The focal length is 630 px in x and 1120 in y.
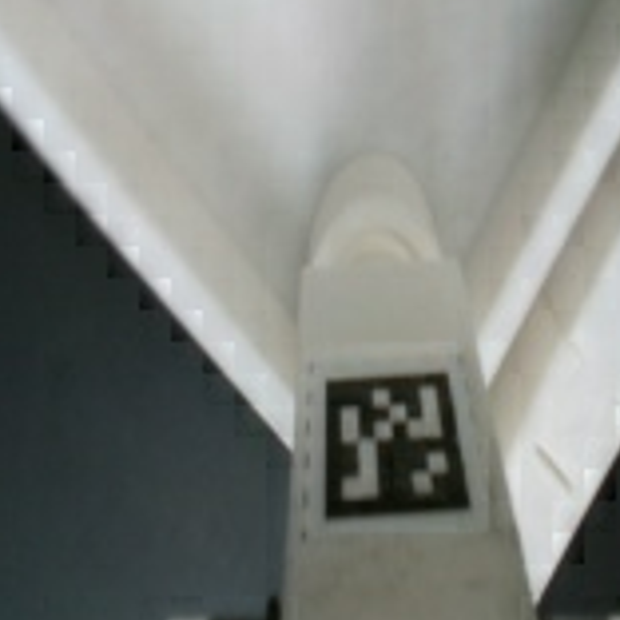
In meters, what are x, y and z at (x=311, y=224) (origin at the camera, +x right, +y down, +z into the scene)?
(0.001, -0.012, 0.163)

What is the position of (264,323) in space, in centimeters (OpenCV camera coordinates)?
(-1.1, 0.2, 15.7)

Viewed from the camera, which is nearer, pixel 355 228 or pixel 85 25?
pixel 355 228

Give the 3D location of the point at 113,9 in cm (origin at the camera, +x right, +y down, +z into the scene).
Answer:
(-4.6, -4.0, 15.5)

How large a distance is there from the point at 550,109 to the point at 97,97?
0.354 ft

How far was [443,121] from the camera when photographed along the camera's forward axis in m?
0.156

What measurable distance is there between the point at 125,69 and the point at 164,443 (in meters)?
0.058

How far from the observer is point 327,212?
15.2 centimetres

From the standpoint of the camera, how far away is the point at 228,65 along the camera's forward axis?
156 millimetres

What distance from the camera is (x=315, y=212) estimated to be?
16.1cm

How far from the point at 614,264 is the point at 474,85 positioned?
0.042 metres

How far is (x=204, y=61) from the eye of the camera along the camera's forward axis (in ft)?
0.513

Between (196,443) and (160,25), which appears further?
(196,443)

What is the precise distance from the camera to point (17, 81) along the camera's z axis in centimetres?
14.1

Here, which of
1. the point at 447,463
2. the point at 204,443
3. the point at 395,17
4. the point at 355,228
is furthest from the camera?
the point at 204,443

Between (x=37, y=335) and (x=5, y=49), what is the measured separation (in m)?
0.049

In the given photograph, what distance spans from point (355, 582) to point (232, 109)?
0.099 m

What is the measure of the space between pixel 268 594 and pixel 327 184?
73 millimetres

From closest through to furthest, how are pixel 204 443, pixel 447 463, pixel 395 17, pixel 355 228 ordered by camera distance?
pixel 447 463, pixel 355 228, pixel 395 17, pixel 204 443

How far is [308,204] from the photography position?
0.162 meters

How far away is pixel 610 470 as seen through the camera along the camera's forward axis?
174mm

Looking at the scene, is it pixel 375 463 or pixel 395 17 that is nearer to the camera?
pixel 375 463

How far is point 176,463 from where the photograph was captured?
0.590 ft
